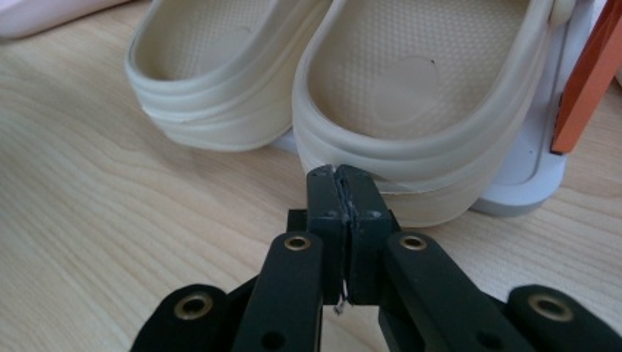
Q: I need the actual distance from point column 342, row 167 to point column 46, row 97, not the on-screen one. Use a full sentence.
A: The actual distance between point column 342, row 167 and point column 46, row 97 is close to 28.4 cm.
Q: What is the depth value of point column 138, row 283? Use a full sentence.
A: Along the camera's viewing axis, point column 138, row 283 is 16.2 cm out.
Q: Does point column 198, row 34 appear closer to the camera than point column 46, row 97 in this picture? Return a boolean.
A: true
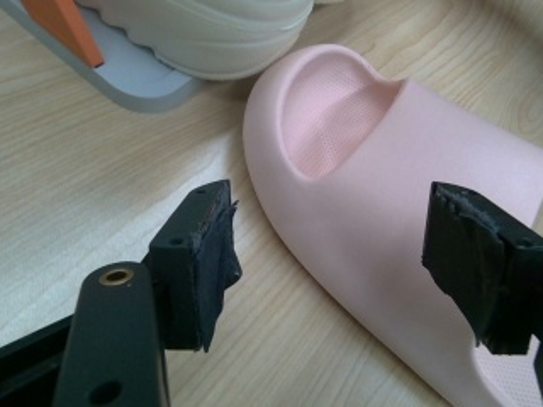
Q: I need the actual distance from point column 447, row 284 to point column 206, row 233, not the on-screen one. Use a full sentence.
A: The actual distance between point column 447, row 284 and point column 206, row 233 is close to 6.2 cm.
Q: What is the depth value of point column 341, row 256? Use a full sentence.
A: Along the camera's viewing axis, point column 341, row 256 is 15.7 cm out.
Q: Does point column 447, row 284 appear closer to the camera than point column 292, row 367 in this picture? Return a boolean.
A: true
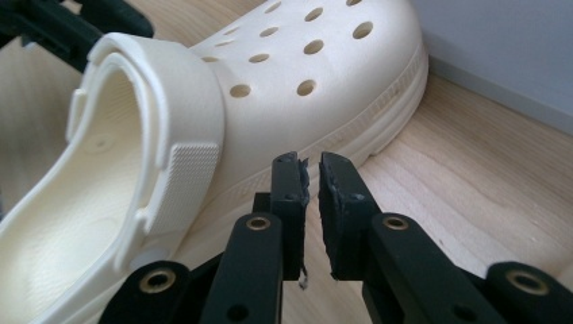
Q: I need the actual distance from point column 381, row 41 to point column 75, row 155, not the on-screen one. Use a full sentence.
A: The actual distance between point column 381, row 41 and point column 75, row 155 is close to 15.8 cm.
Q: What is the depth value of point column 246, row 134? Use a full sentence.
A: Along the camera's viewing axis, point column 246, row 134 is 11.1 cm out.
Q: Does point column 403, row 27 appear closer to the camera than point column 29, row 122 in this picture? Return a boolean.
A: true
